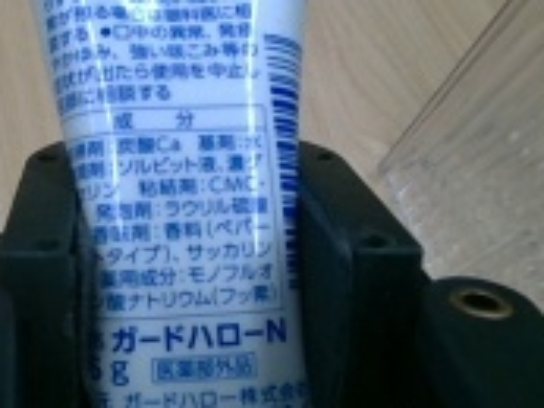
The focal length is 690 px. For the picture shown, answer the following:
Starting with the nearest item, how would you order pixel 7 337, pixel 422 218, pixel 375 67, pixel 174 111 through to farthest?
pixel 7 337
pixel 174 111
pixel 422 218
pixel 375 67

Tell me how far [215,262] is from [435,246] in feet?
0.506

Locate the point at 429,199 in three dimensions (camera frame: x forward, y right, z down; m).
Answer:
(0.228, 0.047, -0.002)

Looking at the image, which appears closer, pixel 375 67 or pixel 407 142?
pixel 407 142

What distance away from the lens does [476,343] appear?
0.227 feet

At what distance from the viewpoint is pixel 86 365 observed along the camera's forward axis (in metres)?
0.082

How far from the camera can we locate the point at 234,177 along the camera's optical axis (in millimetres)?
86

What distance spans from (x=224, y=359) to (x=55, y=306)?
0.023m

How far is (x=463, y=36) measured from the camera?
0.289 m

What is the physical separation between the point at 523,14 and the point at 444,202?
63 millimetres

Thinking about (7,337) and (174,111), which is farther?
(174,111)

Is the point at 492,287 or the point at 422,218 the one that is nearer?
the point at 492,287

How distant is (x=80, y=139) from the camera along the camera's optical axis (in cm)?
8.4

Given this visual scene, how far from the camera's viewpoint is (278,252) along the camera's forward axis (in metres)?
0.087

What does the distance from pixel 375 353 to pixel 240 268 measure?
0.70 inches

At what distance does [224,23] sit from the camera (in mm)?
86

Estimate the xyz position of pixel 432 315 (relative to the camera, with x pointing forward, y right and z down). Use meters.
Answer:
(0.073, 0.015, 0.011)

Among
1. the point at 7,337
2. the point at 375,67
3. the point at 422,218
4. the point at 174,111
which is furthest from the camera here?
the point at 375,67

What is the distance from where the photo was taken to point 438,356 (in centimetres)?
7.0

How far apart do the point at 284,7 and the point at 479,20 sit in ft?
0.742

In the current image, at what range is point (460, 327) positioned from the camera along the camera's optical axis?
0.234 ft

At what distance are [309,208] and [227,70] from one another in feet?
0.065

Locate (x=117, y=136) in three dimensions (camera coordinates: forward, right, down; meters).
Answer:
(0.083, -0.019, -0.008)
